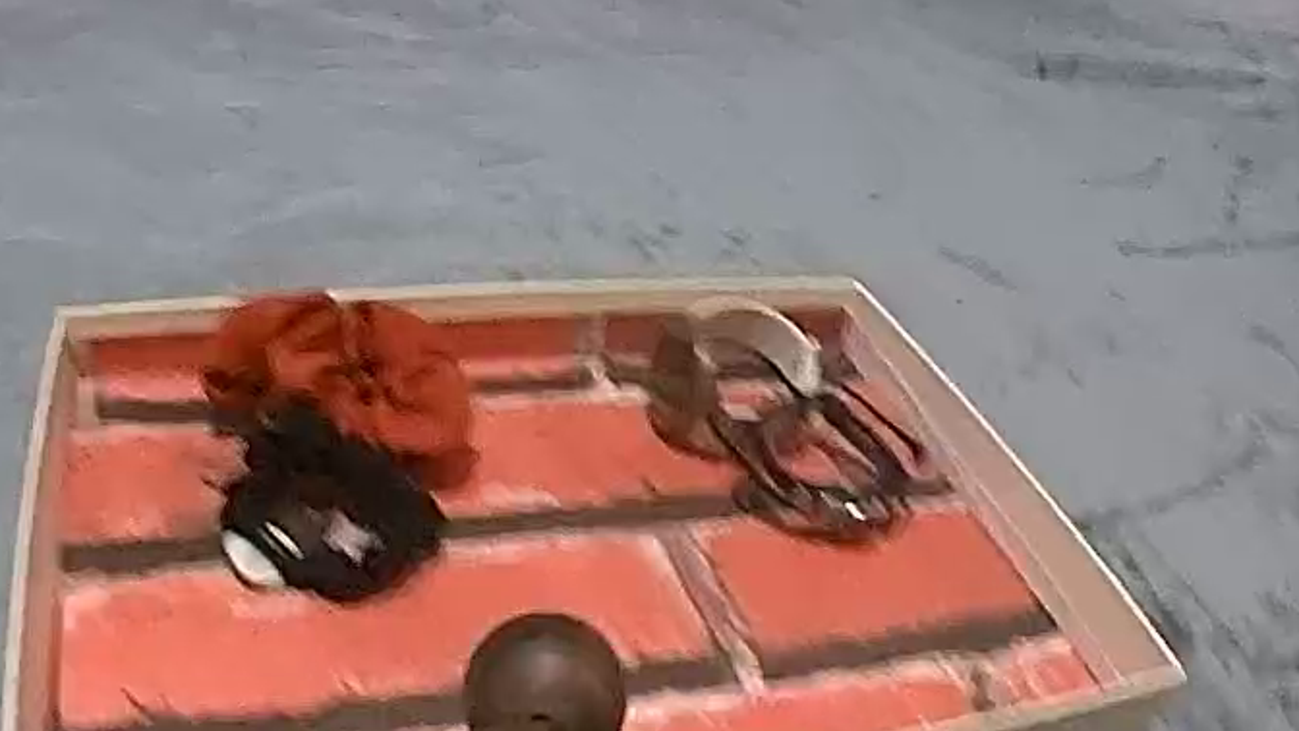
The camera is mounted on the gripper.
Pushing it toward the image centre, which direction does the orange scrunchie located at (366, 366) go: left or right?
Right

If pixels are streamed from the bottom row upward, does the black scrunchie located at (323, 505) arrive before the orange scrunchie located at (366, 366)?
Yes

